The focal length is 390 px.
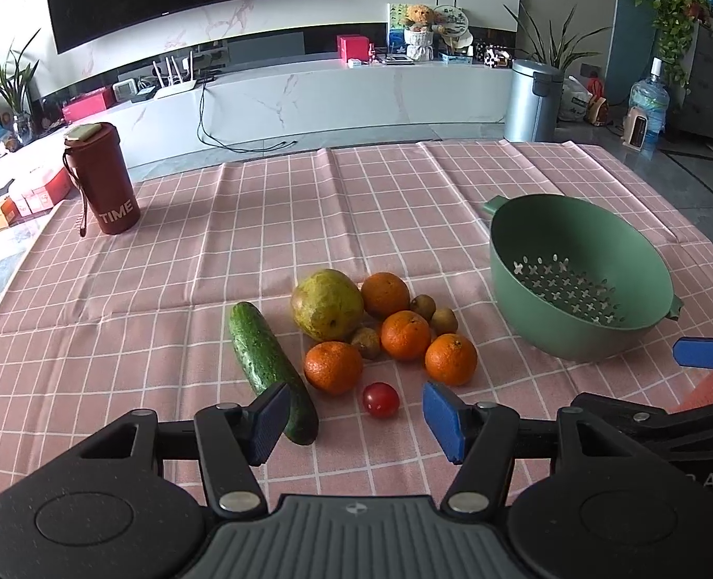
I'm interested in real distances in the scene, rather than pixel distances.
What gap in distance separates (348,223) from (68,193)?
1780mm

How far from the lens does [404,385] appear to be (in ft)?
1.029

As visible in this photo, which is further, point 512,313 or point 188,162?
point 188,162

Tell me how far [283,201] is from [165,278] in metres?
0.196

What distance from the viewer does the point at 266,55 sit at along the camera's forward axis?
5.398 feet

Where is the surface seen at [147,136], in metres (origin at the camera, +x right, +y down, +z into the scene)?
(-0.962, -0.710, 1.517)

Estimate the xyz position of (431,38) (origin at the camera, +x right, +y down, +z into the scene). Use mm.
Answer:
(368, -1226, 1593)

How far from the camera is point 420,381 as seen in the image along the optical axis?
316 millimetres

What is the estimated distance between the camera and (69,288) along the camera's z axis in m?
0.415

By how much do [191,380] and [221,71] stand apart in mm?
1816

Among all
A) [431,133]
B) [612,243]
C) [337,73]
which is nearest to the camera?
[612,243]

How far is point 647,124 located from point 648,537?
2.589 metres

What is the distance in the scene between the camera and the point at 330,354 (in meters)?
0.293

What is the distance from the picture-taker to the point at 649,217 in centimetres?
50.0

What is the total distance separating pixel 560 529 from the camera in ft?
0.155

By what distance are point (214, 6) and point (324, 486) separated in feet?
6.383

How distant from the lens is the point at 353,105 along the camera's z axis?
165.1 cm

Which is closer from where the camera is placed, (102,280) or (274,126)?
(102,280)

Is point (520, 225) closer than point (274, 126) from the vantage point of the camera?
Yes

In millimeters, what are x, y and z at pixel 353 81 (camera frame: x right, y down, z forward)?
(-12, -935, 1570)

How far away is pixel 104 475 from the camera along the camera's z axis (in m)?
0.058

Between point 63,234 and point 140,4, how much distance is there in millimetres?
1447

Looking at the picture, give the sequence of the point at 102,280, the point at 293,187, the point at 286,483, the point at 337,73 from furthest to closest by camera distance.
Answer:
the point at 337,73, the point at 293,187, the point at 102,280, the point at 286,483
